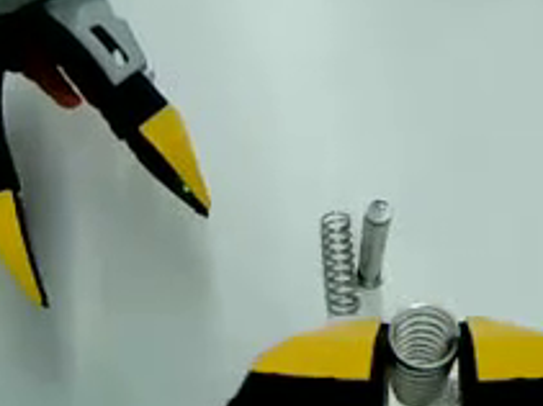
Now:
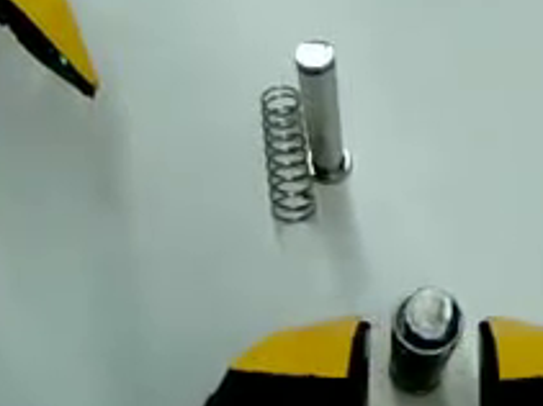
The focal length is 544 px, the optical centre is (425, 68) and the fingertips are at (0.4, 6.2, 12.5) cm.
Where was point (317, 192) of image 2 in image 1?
[360, 295]
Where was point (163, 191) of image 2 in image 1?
[239, 281]
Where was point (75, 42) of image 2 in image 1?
[195, 173]
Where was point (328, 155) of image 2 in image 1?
[370, 269]
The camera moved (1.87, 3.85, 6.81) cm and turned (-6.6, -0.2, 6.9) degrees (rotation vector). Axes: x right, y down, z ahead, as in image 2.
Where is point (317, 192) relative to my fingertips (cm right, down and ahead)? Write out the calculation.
Same point in image 1: (360, 295)
Lens distortion: large, but it has little effect on this depth
Without the rotation = (360, 295) rotated by (6.6, 0.2, -6.9) degrees = (387, 230)
Parallax in x = 387 − 317 = 70 px
Pixels from centre = 387 − 425 = -38 px
Depth = (focal length × move right − pixels from centre × move ahead) / parallax = (544 × 1.87 − (-38) × 6.81) / 70 = (1017.28 − (-258.78)) / 70 = 1276.06 / 70 = 18.2 cm
Right of the camera ≈ -3.8 cm
Down from the camera ≈ 4.3 cm
From the fingertips = (right, down, depth) − fingertips = (-3.8, 4.3, 18.2) − (0.4, 6.2, 12.5) = (-4.2, -1.9, 5.7) cm
Between the fingers? no
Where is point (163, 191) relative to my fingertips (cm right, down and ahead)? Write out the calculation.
Same point in image 1: (239, 281)
Lens distortion: too large to triangulate
Estimated depth ≈ 17.8 cm
Right of the camera ≈ -9.5 cm
Down from the camera ≈ 4.5 cm
From the fingertips = (right, down, depth) − fingertips = (-9.5, 4.5, 17.8) − (0.4, 6.2, 12.5) = (-9.9, -1.7, 5.3) cm
Between the fingers? no
